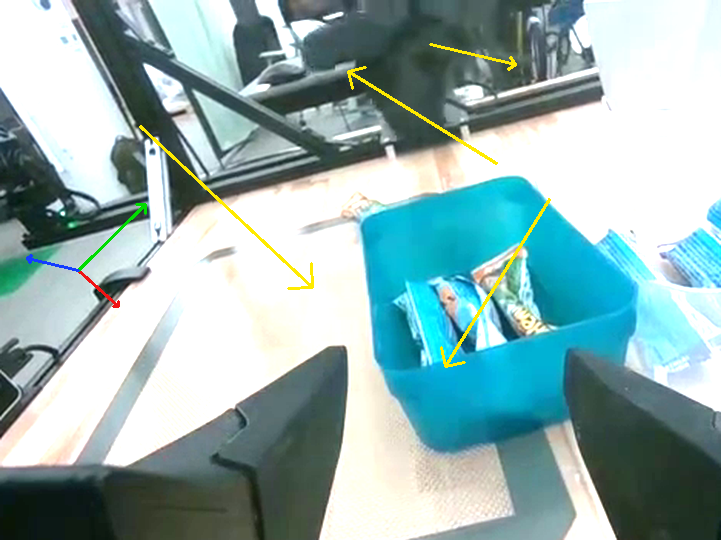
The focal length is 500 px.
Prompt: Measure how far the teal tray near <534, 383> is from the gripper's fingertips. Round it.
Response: 5 inches.

